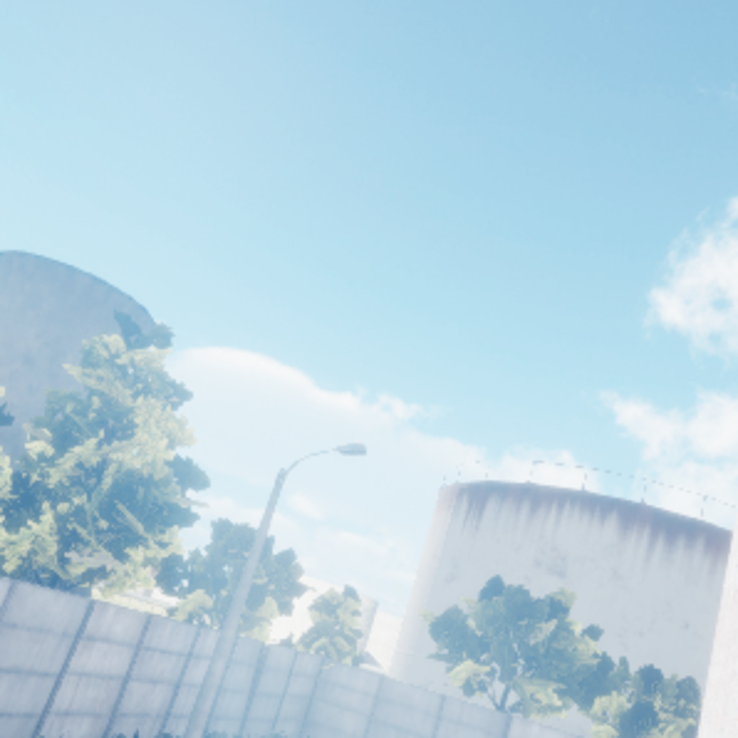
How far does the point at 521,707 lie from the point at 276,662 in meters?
12.2

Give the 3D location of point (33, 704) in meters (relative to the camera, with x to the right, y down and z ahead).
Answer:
(-7.74, 7.88, 18.17)

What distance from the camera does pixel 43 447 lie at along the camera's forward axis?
76.2 ft

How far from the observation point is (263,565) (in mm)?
35244

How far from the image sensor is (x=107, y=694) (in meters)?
20.8

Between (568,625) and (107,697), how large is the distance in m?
20.8

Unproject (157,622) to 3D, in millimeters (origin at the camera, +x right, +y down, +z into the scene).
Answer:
(-5986, 7359, 22348)

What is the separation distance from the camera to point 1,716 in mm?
17314

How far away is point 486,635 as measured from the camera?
114 feet

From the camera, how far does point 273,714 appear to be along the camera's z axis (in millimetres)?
30883

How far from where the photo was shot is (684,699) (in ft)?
118

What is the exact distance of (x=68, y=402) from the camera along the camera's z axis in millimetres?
22840

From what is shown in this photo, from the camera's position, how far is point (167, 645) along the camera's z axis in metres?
23.0

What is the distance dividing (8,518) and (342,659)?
19410 mm

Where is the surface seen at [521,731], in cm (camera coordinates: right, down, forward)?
(636, 1520, 3137)

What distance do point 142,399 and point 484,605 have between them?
1819 centimetres
